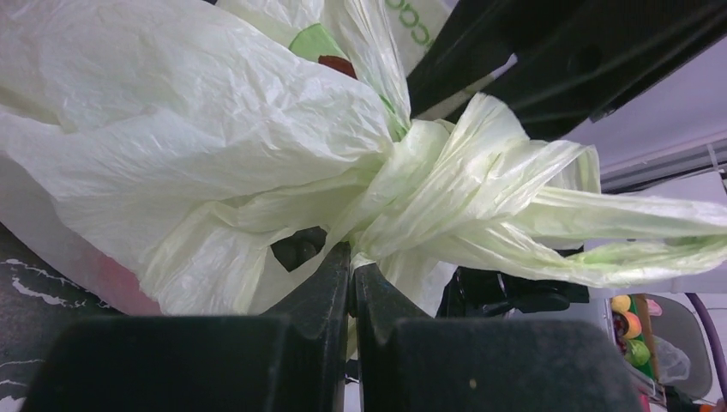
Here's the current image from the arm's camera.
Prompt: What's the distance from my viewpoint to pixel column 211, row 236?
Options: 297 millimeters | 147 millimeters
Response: 147 millimeters

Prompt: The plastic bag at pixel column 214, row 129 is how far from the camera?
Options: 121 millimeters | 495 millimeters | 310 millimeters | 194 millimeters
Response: 121 millimeters

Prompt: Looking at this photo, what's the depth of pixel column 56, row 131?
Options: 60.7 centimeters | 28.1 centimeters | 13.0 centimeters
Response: 13.0 centimeters

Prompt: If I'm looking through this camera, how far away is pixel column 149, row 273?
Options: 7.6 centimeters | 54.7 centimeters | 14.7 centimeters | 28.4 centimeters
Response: 14.7 centimeters

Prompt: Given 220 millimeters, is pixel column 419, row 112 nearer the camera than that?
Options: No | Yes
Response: Yes

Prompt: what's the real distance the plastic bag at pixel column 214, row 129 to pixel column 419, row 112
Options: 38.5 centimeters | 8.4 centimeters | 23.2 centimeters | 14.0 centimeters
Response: 8.4 centimeters

